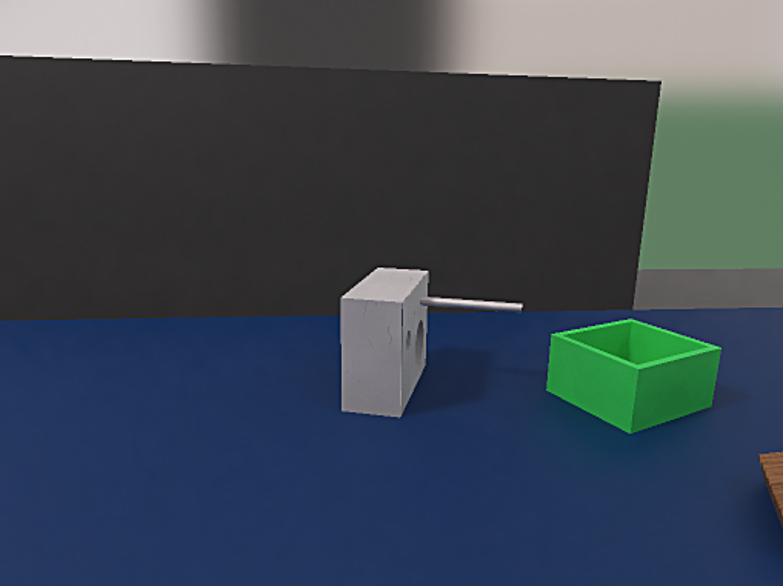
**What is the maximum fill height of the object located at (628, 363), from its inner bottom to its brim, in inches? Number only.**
1.3

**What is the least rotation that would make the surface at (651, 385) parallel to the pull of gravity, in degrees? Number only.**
0

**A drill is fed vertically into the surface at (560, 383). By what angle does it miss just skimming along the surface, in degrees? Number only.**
0

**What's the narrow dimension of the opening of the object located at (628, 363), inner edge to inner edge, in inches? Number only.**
2.2

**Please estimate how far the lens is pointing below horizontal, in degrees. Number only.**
14

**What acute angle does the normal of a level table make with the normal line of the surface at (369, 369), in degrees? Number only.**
90

